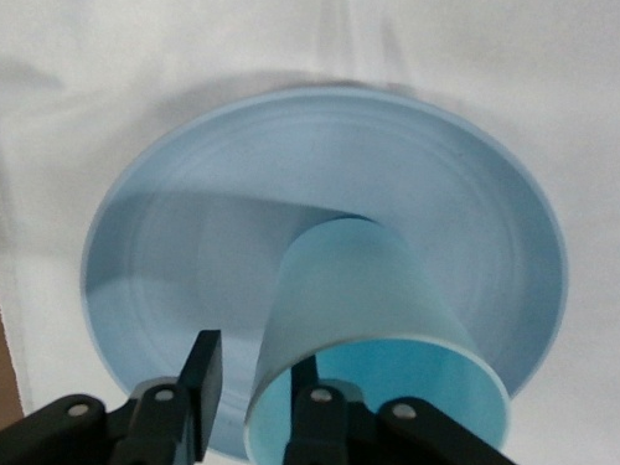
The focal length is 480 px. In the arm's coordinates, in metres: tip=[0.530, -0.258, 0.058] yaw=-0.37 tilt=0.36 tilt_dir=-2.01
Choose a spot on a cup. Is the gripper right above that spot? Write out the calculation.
Cup: pixel (361, 327)
Going straight down, the gripper lands at: (253, 378)
Error right in the image ≈ 0.031 m
Error up in the image ≈ 0.041 m
Image right, in the arm's axes = (cos(yaw), sin(yaw)) = (cos(-0.37), sin(-0.37)) = (0.932, -0.362)
Image up, in the arm's axes = (-sin(yaw), cos(yaw)) = (0.362, 0.932)
Move = error right × image right + error up × image up = 0.031 × (0.932, -0.362) + 0.041 × (0.362, 0.932) = (0.044, 0.027) m
Target = tip + move = (0.530, -0.258) + (0.044, 0.027) = (0.574, -0.231) m
Distance to move = √(0.044² + 0.027²) = 0.052 m
Lined up (within 0.02 m)? 0.052 ≥ 0.02, so no
